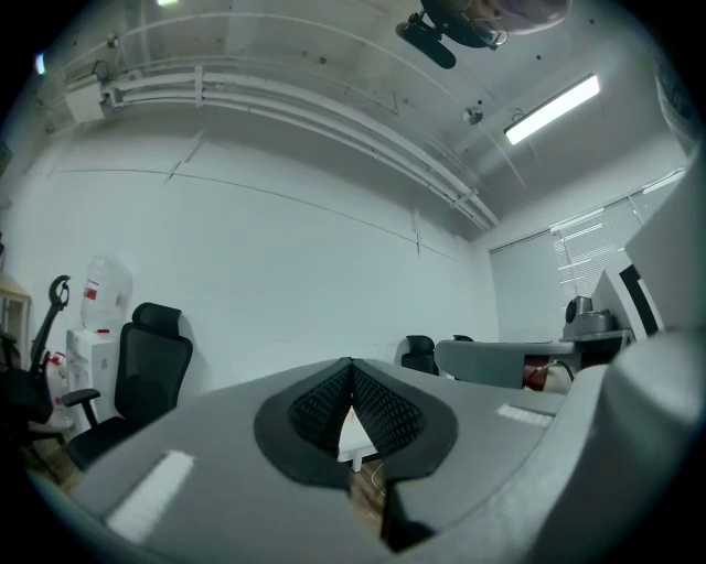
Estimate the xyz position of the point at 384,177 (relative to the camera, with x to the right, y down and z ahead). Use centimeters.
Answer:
(40.9, -129.8, 194.3)

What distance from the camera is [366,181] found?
5.785 ft

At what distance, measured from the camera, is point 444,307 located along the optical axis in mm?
1780

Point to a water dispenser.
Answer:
[96, 320]

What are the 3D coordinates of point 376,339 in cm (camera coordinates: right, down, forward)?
(19.4, 50.7, 129.5)

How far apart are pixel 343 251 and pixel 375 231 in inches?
17.55

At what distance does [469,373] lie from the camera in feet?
0.282

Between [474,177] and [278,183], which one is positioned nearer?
[278,183]

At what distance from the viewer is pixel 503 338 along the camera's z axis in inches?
73.03

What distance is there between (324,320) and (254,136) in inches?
77.68

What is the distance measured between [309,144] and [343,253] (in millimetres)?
1375

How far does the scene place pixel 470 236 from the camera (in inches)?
101.12

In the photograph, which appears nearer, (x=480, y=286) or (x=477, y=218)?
(x=477, y=218)

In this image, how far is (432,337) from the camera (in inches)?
62.26

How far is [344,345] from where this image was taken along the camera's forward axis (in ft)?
3.838

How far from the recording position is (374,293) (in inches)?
55.23

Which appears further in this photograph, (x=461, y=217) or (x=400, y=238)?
(x=461, y=217)

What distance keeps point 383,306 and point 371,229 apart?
0.748 meters
